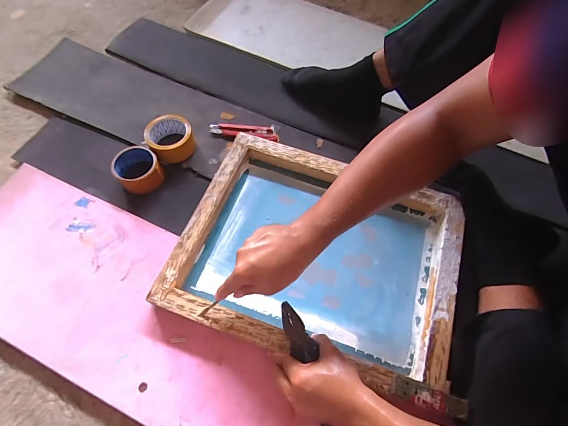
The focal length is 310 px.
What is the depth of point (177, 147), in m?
0.634
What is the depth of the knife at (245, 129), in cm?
69.7
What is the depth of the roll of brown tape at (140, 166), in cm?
62.9
